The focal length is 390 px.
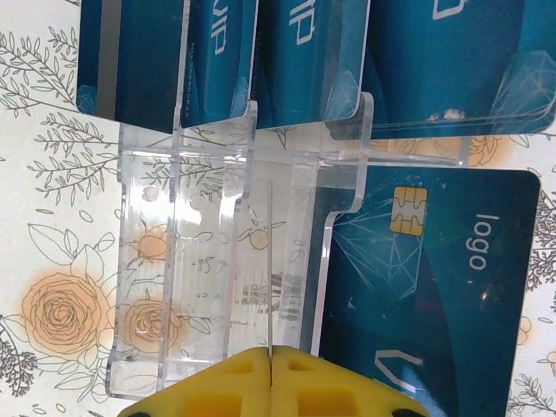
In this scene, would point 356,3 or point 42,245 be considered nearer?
point 356,3

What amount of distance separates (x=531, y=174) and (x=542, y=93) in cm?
1.4

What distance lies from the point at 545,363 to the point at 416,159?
169 millimetres

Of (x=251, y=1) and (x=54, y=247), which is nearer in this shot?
(x=251, y=1)

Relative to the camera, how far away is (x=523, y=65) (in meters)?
0.07

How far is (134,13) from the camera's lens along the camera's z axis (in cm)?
13.4

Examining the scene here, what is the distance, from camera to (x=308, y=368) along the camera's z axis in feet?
0.26

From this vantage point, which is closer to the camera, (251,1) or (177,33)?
(251,1)

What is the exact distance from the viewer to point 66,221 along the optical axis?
0.574 ft

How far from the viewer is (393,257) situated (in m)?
0.10

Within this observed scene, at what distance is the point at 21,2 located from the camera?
167mm

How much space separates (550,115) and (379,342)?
0.06m

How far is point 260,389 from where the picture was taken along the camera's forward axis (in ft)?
0.23

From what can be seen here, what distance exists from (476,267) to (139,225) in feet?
0.47

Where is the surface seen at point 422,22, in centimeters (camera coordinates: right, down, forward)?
(3.2, -4.1, 8.8)

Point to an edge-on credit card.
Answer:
(271, 268)

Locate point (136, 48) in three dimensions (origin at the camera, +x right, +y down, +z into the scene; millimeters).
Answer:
(-50, -56, 137)

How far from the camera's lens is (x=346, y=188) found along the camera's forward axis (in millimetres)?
104
